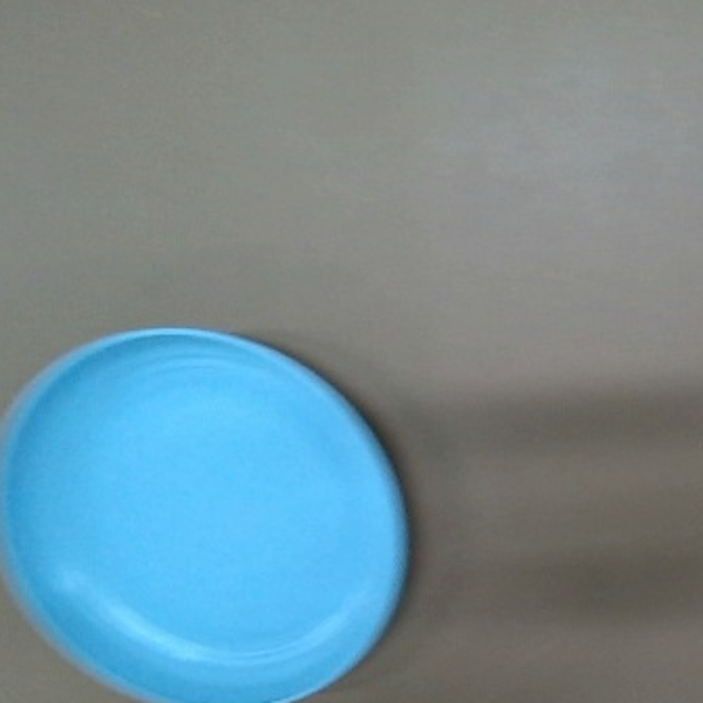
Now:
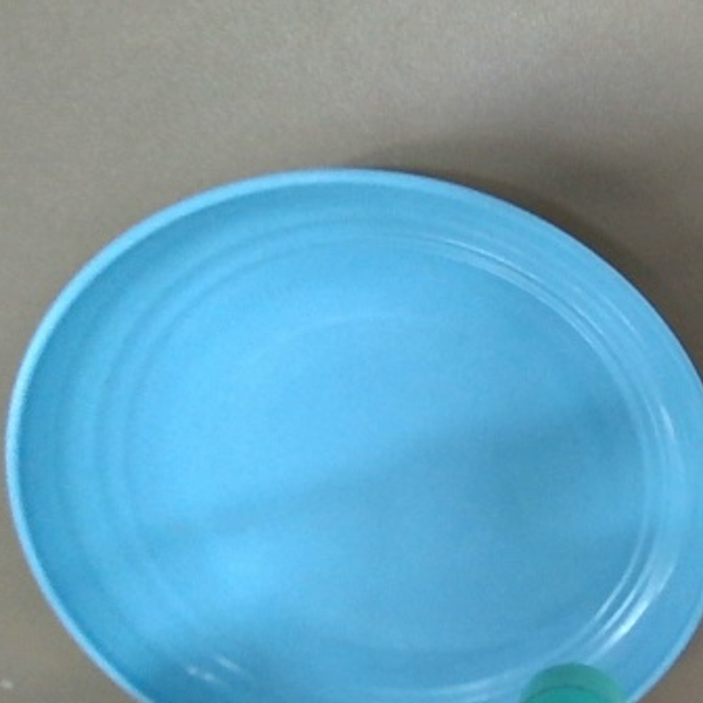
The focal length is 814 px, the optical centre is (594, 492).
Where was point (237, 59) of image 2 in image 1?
[201, 274]
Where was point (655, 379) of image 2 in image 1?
[374, 488]
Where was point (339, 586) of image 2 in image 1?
[171, 566]
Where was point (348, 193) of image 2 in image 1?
[230, 350]
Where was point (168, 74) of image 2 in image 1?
[165, 272]
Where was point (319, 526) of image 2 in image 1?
[169, 525]
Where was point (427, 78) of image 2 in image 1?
[293, 306]
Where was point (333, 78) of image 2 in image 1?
[246, 294]
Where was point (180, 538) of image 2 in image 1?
[86, 510]
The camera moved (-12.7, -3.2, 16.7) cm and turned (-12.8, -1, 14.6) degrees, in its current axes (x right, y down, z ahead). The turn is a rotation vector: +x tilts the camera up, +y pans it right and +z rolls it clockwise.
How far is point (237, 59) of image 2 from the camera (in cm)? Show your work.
Match in image 1: (201, 274)
Lens distortion: small
Corrected for the turn = (201, 274) rotated by (12.8, 1, -14.6) degrees = (121, 185)
Parallax in y = 185 - 59 = 126 px
Pixels from centre = 185 - 492 = -307 px
Depth = (focal length * move down - pixels from centre * move ahead) / parallax = (814 * (-3.2) - (-307) * 16.7) / 126 = (-2604.8 - (-5126.9)) / 126 = 2522.1 / 126 = 20.0 cm
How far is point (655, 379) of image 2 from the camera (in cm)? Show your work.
Match in image 1: (374, 488)
Lens distortion: small
Corrected for the turn = (374, 488) rotated by (12.8, 1, -14.6) degrees = (368, 361)
Parallax in x = 368 - 655 = -287 px
Pixels from centre = 368 - 594 = -226 px
Depth = (focal length * move right - pixels from centre * move ahead) / parallax = (814 * (-12.7) - (-226) * 16.7) / (-287) = (-10337.8 - (-3774.2)) / (-287) = -6563.6 / (-287) = 22.9 cm
